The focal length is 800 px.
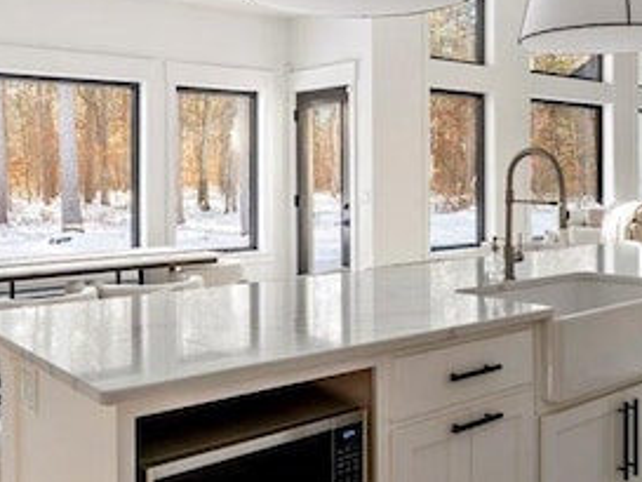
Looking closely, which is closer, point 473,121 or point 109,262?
point 109,262

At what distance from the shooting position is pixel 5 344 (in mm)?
1960

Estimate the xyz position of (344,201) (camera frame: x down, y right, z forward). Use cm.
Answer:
(-34, 21, 657)

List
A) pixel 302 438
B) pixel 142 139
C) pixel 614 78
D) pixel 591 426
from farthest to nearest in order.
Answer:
1. pixel 614 78
2. pixel 142 139
3. pixel 591 426
4. pixel 302 438

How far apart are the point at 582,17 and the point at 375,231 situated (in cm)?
353

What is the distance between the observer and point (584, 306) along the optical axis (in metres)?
3.14

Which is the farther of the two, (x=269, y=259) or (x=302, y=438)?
(x=269, y=259)

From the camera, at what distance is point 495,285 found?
2741 mm

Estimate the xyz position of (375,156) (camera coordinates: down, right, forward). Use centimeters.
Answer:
(-67, 43, 615)

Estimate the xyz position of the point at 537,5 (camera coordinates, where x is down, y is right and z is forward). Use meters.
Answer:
(-0.93, 0.85, 3.00)

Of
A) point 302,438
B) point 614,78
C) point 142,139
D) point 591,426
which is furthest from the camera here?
point 614,78

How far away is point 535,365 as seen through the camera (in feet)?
7.46

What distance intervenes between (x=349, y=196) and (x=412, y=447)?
455 centimetres

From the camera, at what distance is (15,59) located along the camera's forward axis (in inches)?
227

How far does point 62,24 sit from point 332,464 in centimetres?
499

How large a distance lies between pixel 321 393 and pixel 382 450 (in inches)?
8.9

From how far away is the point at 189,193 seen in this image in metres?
6.75

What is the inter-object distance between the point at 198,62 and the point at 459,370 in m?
5.04

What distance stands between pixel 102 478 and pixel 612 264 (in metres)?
2.34

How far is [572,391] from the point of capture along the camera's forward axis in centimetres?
235

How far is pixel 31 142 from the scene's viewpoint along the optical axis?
6.02m

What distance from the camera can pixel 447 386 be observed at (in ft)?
6.74

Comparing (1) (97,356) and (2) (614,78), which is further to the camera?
(2) (614,78)
